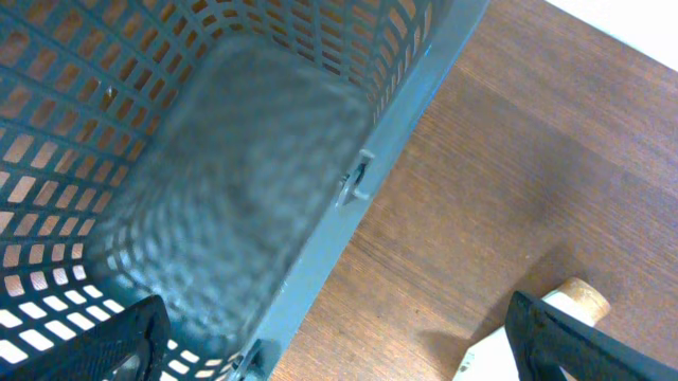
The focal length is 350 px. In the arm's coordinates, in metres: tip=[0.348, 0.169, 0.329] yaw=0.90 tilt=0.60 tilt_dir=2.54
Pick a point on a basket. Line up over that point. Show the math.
Basket: at (208, 116)
Where the gripper would land: (351, 257)
Gap right in the image ≈ -0.179 m
Gap up in the image ≈ 0.172 m
Image right, in the arm's axes = (cos(yaw), sin(yaw)) = (cos(0.90), sin(0.90)) = (0.622, 0.783)
Image up, in the arm's axes = (-sin(yaw), cos(yaw)) = (-0.783, 0.622)
Move = gap right × image right + gap up × image up = -0.179 × (0.622, 0.783) + 0.172 × (-0.783, 0.622) = (-0.246, -0.033) m
New position = tip + move = (0.348, 0.169) + (-0.246, -0.033) = (0.102, 0.136) m
Length of the move = √((-0.246)² + (-0.033)²) = 0.248 m
Already lined up (within 0.02 m)? 0.248 ≥ 0.02, so no
